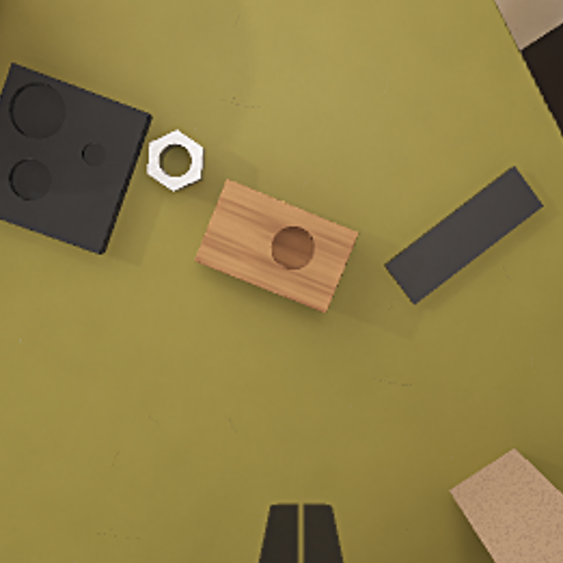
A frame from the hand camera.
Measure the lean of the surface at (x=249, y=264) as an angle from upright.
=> ~90 degrees
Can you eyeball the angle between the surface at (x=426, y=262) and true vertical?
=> ~90 degrees
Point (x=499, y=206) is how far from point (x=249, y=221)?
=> ~6.4 in
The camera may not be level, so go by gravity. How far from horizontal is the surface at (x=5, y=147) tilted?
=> ~0 degrees
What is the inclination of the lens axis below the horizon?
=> ~83 degrees
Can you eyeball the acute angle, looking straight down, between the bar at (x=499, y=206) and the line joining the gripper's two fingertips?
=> ~37 degrees
